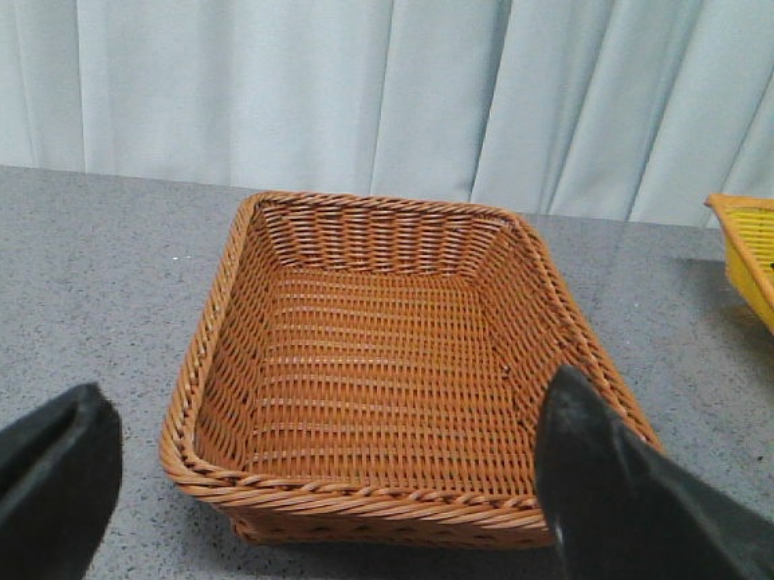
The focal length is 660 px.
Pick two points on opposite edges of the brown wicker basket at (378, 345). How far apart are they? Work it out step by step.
Real size ~ 24.0 cm
Opposite edges: (185, 365), (618, 375)
Size in pixels = sqrt((618 - 185)**2 + (375 - 365)**2) = 433 px
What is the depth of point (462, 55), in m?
0.67
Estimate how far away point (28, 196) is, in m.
0.66
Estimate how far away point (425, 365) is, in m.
0.46
